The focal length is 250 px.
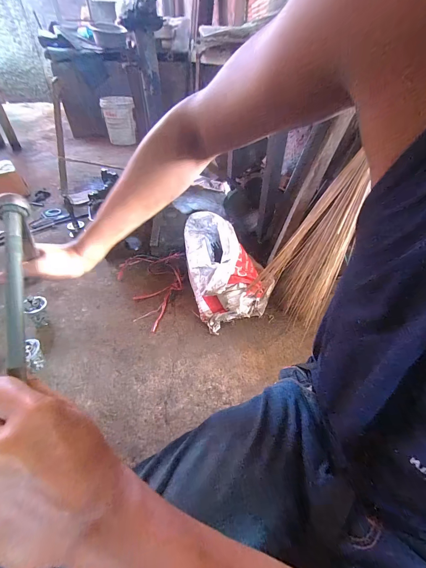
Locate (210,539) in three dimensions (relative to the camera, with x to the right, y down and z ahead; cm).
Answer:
(-0.2, 16.9, 16.9)

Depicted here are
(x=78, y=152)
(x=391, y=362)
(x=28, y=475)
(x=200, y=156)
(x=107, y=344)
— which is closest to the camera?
(x=28, y=475)

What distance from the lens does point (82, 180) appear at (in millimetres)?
1925

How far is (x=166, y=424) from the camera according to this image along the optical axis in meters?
0.644

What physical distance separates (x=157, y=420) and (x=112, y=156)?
2358mm

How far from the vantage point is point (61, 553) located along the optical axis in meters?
0.150

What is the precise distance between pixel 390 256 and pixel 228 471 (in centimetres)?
25.3

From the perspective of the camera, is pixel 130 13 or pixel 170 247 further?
pixel 130 13

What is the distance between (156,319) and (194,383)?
27.2 cm

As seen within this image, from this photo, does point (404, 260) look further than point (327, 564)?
No

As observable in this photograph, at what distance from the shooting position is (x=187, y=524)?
0.563ft

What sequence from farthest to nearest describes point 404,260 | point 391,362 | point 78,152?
point 78,152 > point 391,362 > point 404,260

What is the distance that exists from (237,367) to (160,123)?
25.64 inches

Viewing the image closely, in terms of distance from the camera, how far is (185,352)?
31.38 inches

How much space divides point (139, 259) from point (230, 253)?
1.669 ft

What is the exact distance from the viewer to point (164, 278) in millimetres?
1060

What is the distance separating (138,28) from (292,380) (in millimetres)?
2062

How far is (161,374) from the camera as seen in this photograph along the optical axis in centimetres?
74.4

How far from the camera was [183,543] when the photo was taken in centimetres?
15.9

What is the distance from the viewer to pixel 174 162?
329 mm

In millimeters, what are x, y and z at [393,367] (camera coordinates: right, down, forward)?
(140, 65, 197)

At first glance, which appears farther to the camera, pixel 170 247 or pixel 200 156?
pixel 170 247

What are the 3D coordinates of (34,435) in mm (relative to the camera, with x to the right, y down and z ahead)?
(-107, 91, 152)
